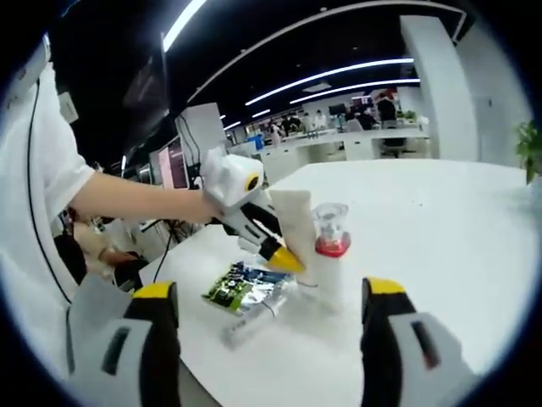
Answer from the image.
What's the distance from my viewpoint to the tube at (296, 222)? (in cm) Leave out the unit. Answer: 21.7
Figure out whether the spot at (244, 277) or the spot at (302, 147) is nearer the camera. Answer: spot at (244, 277)
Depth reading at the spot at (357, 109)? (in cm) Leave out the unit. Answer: 386.7
